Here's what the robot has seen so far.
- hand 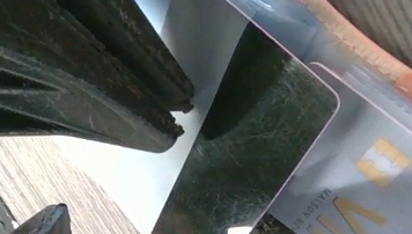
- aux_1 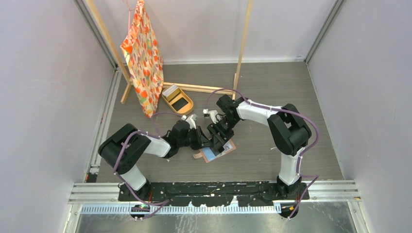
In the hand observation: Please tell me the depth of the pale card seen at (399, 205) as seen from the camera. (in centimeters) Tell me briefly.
Somewhere near 11.7 centimeters.
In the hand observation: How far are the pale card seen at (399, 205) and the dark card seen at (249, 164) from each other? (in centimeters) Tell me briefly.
3.7 centimeters or so.
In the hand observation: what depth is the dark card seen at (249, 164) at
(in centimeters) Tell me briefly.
13.0 centimeters or so.
